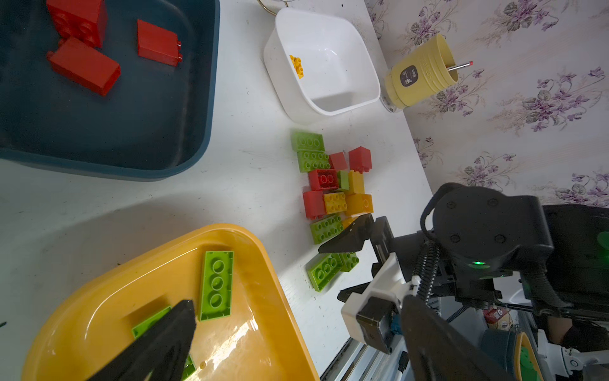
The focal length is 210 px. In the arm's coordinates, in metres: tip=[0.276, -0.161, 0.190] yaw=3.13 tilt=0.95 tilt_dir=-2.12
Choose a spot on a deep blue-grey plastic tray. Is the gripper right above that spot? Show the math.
Deep blue-grey plastic tray: pixel (134, 134)
Where the gripper would land: (206, 283)
Gap right in the picture ≈ -0.086 m
Gap up in the picture ≈ 0.139 m
Picture right, in the arm's axes = (cos(yaw), sin(yaw)) = (cos(3.13), sin(3.13)) = (-1.000, 0.012)
Picture up, in the arm's axes = (-sin(yaw), cos(yaw)) = (-0.012, -1.000)
Move = gap right * picture right + gap up * picture up = -0.086 * (-1.000, 0.012) + 0.139 * (-0.012, -1.000) = (0.084, -0.140) m
Target = tip + move = (0.276, -0.161) + (0.084, -0.140) = (0.360, -0.301) m
Length of the move = sqrt(0.084^2 + (-0.140)^2) = 0.163 m
Lined up (within 0.02 m)? 0.163 >= 0.02, so no
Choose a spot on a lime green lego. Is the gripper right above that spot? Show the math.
Lime green lego: pixel (216, 278)
Where the gripper would land: (206, 283)
Gap right in the picture ≈ 0.011 m
Gap up in the picture ≈ 0.003 m
Picture right, in the arm's axes = (cos(yaw), sin(yaw)) = (cos(3.13), sin(3.13)) = (-1.000, 0.012)
Picture up, in the arm's axes = (-sin(yaw), cos(yaw)) = (-0.012, -1.000)
Move = gap right * picture right + gap up * picture up = 0.011 * (-1.000, 0.012) + 0.003 * (-0.012, -1.000) = (-0.011, -0.003) m
Target = tip + move = (0.276, -0.161) + (-0.011, -0.003) = (0.265, -0.164) m
Length of the move = sqrt((-0.011)^2 + (-0.003)^2) = 0.011 m
Lined up (within 0.02 m)? 0.011 < 0.02, so yes
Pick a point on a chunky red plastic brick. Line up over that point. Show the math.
Chunky red plastic brick: pixel (159, 45)
Where the gripper would land: (206, 283)
Gap right in the picture ≈ -0.081 m
Gap up in the picture ≈ 0.239 m
Picture right, in the arm's axes = (cos(yaw), sin(yaw)) = (cos(3.13), sin(3.13)) = (-1.000, 0.012)
Picture up, in the arm's axes = (-sin(yaw), cos(yaw)) = (-0.012, -1.000)
Move = gap right * picture right + gap up * picture up = -0.081 * (-1.000, 0.012) + 0.239 * (-0.012, -1.000) = (0.078, -0.240) m
Target = tip + move = (0.276, -0.161) + (0.078, -0.240) = (0.354, -0.401) m
Length of the move = sqrt(0.078^2 + (-0.240)^2) = 0.252 m
Lined up before the move (within 0.02 m)? 0.252 >= 0.02, so no
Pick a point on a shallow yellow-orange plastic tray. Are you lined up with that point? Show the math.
Shallow yellow-orange plastic tray: pixel (250, 344)
Where the gripper would land: (206, 283)
Gap right in the picture ≈ 0.061 m
Gap up in the picture ≈ -0.067 m
Picture right, in the arm's axes = (cos(yaw), sin(yaw)) = (cos(3.13), sin(3.13)) = (-1.000, 0.012)
Picture up, in the arm's axes = (-sin(yaw), cos(yaw)) = (-0.012, -1.000)
Move = gap right * picture right + gap up * picture up = 0.061 * (-1.000, 0.012) + (-0.067) * (-0.012, -1.000) = (-0.060, 0.068) m
Target = tip + move = (0.276, -0.161) + (-0.060, 0.068) = (0.216, -0.093) m
Length of the move = sqrt((-0.060)^2 + 0.068^2) = 0.091 m
Lined up (within 0.02 m)? 0.091 >= 0.02, so no
